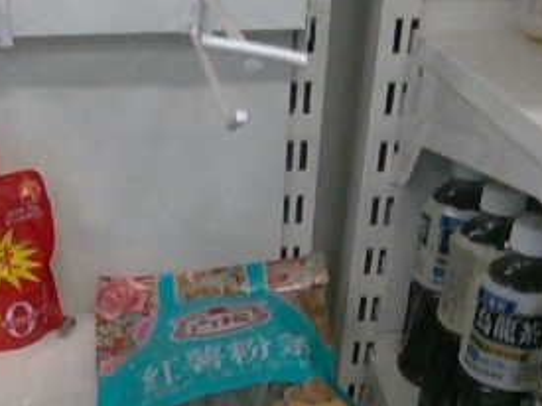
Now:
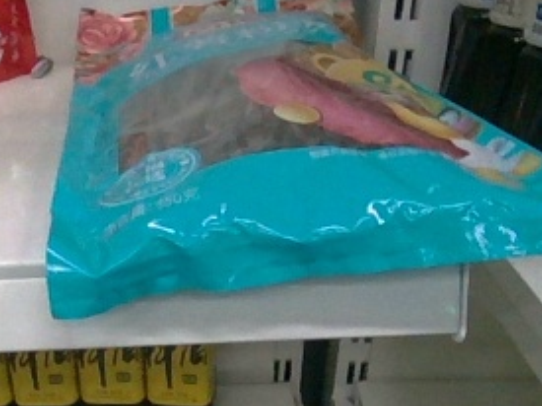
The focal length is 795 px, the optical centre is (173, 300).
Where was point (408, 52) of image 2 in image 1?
[376, 298]
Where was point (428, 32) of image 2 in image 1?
[392, 285]
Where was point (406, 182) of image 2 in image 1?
out of view
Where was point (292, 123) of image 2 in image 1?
out of view
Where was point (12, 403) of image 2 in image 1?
out of view
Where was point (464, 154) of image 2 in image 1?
out of view
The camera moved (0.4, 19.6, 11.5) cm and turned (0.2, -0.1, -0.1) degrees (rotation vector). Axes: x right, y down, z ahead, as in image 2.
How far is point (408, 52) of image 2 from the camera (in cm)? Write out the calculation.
Match in image 1: (376, 298)
Lens distortion: small
With the camera's turn undone = (376, 298) rotated by (-0.2, 0.1, 0.1) degrees = (377, 301)
Parallax in y = 301 − 52 = 249 px
Pixels from centre = 301 − 300 = 1 px
Depth = (focal length × move down − pixels from centre × move ahead) ÷ parallax = (795 × 19.6 − 1 × 11.5) ÷ 249 = (15582 − 11.5) ÷ 249 = 15570.5 ÷ 249 = 62.5 cm
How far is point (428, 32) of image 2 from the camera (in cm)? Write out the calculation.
Match in image 1: (392, 285)
Lens distortion: small
With the camera's turn undone = (392, 285) rotated by (-0.2, 0.1, 0.1) degrees = (394, 288)
Parallax in y = 288 − 32 = 256 px
Pixels from centre = 288 − 300 = -12 px
Depth = (focal length × move down − pixels from centre × move ahead) ÷ parallax = (795 × 19.6 − (-12) × 11.5) ÷ 256 = (15582 − (-138)) ÷ 256 = 15720 ÷ 256 = 61.4 cm
